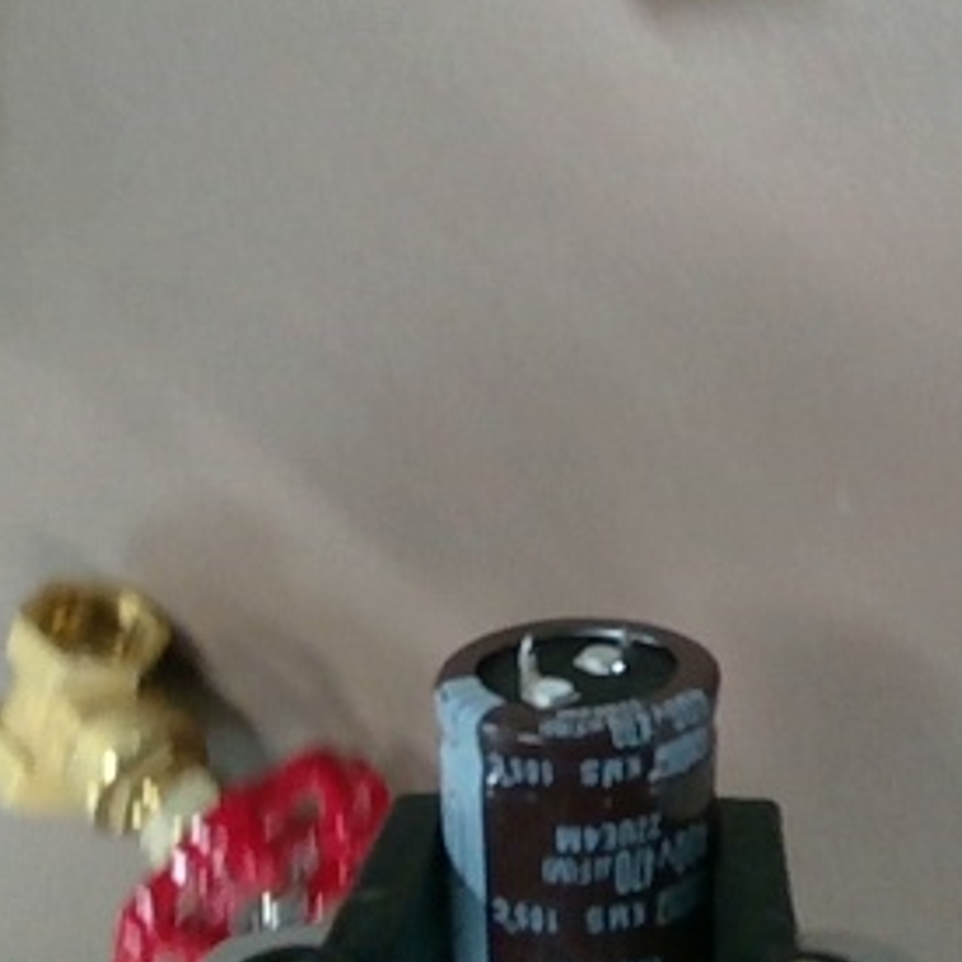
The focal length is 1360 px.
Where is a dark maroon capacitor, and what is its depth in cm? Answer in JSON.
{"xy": [571, 904], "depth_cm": 13.5}
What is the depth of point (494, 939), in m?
0.14
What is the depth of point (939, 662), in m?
0.21
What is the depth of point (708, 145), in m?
0.20
